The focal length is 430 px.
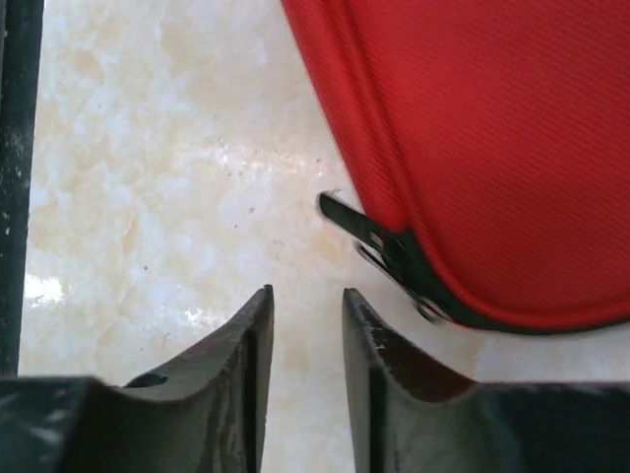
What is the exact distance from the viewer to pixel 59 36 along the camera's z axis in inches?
9.37

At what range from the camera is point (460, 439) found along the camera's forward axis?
40mm

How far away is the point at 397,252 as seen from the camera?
215 mm

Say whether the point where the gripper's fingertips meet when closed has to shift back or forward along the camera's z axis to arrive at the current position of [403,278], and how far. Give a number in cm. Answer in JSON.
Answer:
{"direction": "forward", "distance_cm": 6.9}

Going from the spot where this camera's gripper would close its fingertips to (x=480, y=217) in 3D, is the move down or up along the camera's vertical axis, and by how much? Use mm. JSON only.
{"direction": "up", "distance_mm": 31}

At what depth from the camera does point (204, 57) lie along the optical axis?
0.744ft

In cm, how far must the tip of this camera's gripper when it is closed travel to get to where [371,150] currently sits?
9.3

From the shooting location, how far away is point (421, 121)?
20.9 centimetres

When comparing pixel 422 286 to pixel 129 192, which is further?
pixel 129 192

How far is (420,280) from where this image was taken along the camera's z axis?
0.215 meters

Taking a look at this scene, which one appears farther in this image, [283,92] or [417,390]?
[283,92]

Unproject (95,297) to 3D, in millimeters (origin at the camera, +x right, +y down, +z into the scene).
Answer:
(-127, 35, 246)

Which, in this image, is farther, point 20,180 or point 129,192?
point 20,180

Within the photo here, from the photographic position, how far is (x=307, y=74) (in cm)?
21.9

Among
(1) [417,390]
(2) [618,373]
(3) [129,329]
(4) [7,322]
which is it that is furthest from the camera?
(4) [7,322]

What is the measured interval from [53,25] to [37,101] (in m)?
0.043

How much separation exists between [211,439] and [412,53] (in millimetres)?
201

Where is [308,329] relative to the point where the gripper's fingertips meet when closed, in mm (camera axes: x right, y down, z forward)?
(-1, 28, 80)

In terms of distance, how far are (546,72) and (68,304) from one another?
284 mm

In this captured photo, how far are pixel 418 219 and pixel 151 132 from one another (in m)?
0.151

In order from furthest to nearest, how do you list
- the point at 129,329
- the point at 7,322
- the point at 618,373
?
the point at 7,322, the point at 129,329, the point at 618,373

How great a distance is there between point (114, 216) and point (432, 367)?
0.211 m

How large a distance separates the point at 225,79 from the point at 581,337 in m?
0.224

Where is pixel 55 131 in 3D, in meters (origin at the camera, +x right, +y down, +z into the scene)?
(-0.148, -0.060, 0.242)

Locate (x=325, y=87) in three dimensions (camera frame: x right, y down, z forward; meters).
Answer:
(0.005, -0.074, 0.212)

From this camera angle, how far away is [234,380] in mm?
78

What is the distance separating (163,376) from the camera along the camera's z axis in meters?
0.076
